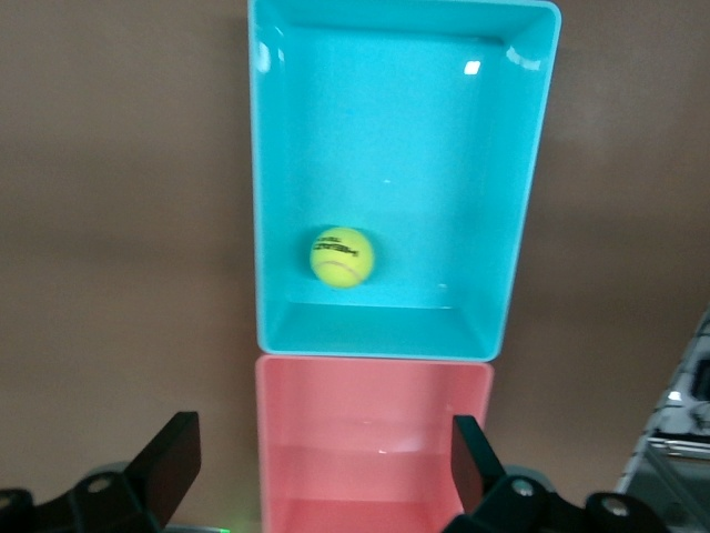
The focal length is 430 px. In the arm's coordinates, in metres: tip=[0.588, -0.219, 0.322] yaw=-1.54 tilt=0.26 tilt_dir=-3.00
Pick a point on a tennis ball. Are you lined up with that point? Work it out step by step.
Tennis ball: pixel (341, 257)
Spot straight below the gripper: (335, 214)
Error right in the image ≈ 0.004 m
Error up in the image ≈ -0.029 m
Image right, in the arm's axes = (cos(yaw), sin(yaw)) = (cos(-1.54), sin(-1.54)) = (0.031, -1.000)
Image up, in the arm's axes = (-sin(yaw), cos(yaw)) = (1.000, 0.031)
Move = error right × image right + error up × image up = 0.004 × (0.031, -1.000) + (-0.029) × (1.000, 0.031) = (-0.029, -0.005) m
New position = tip + move = (0.588, -0.219) + (-0.029, -0.005) = (0.559, -0.224) m
Length of the move = √((-0.029)² + (-0.005)²) = 0.029 m
Lined up (within 0.02 m)? 0.029 ≥ 0.02, so no
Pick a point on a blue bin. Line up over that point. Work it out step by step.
Blue bin: pixel (265, 221)
Spot straight below the gripper: (335, 214)
Error right in the image ≈ -0.060 m
Error up in the image ≈ 0.018 m
Image right, in the arm's axes = (cos(yaw), sin(yaw)) = (cos(-1.54), sin(-1.54)) = (0.031, -1.000)
Image up, in the arm's axes = (-sin(yaw), cos(yaw)) = (1.000, 0.031)
Move = error right × image right + error up × image up = -0.060 × (0.031, -1.000) + 0.018 × (1.000, 0.031) = (0.016, 0.061) m
New position = tip + move = (0.588, -0.219) + (0.016, 0.061) = (0.604, -0.158) m
Length of the move = √(0.016² + 0.061²) = 0.063 m
Lined up already (within 0.02 m)? 0.063 ≥ 0.02, so no
